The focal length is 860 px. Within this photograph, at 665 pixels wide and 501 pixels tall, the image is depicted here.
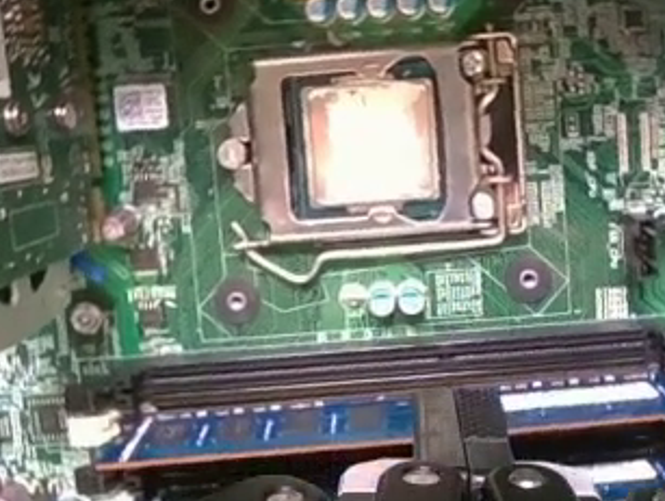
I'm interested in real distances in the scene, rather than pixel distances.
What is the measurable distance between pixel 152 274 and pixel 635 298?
0.409 ft

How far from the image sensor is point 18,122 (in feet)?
0.56

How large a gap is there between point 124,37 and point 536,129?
0.11 metres

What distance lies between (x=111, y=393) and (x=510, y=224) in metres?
0.11

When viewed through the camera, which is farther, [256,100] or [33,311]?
[256,100]

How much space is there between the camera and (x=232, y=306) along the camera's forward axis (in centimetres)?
22.4

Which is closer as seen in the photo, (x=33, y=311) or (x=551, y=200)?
(x=33, y=311)

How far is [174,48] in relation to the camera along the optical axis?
0.704 ft

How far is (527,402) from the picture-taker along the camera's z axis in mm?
203

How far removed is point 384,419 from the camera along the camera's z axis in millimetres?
207

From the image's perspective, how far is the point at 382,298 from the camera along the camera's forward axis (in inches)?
8.51

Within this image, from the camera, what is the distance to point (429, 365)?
217 mm

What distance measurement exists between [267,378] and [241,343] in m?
0.01

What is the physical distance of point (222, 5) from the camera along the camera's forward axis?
212mm

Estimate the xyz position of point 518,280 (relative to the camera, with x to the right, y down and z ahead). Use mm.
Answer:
(48, 8, 218)

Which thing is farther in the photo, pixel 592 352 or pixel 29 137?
pixel 592 352

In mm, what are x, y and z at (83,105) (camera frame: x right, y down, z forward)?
(-60, -35, 207)

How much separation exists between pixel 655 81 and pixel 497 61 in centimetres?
4.1

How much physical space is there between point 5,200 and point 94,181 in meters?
0.05

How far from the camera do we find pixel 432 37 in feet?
0.69

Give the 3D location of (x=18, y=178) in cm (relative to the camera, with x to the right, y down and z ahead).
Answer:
(-6.2, -1.4, 17.3)
